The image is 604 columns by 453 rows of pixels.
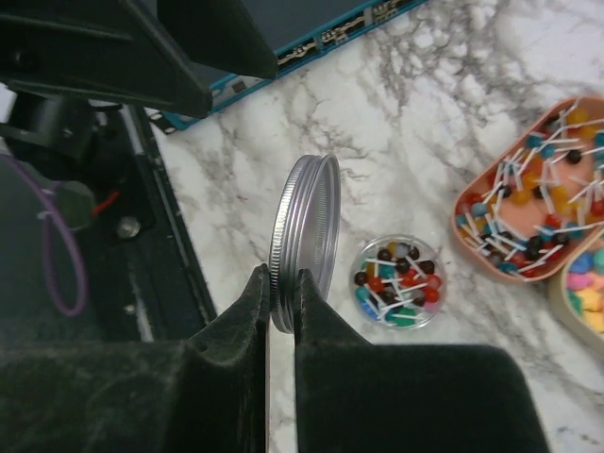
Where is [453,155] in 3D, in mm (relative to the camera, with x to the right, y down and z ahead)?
(159, -79, 395)

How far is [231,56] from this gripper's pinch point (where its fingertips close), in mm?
141

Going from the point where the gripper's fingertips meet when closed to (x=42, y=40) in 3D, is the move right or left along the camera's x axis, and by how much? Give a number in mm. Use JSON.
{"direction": "left", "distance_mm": 94}

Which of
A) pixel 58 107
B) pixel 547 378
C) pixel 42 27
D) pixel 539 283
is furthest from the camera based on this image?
pixel 58 107

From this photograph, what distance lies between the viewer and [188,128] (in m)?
0.490

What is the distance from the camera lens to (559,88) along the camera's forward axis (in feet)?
1.276

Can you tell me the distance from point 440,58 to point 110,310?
0.490m

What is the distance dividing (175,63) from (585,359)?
0.385 metres

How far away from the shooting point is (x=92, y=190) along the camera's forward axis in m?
0.478

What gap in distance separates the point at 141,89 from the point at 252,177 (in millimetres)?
302

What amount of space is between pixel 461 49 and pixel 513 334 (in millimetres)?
321

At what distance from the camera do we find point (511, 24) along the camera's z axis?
423mm

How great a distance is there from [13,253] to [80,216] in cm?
10.9

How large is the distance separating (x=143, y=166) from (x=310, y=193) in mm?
409

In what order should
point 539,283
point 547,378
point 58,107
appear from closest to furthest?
point 547,378
point 539,283
point 58,107

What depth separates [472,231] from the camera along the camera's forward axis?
0.350m

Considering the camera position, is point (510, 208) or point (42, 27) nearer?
point (42, 27)

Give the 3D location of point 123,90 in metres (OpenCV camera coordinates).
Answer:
(-0.072, -0.055, 0.145)

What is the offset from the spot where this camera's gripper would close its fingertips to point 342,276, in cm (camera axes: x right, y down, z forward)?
(4.5, 2.9, 23.8)

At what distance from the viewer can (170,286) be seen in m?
0.430

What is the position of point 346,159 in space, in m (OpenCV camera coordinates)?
(0.048, -0.080, 0.424)

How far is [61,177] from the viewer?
0.420 meters

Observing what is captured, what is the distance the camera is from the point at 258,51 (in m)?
0.209

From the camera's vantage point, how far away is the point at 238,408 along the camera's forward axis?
62mm

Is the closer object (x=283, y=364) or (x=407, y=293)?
(x=407, y=293)

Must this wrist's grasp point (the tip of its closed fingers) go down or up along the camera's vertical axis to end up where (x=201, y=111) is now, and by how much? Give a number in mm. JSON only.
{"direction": "up", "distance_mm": 66}
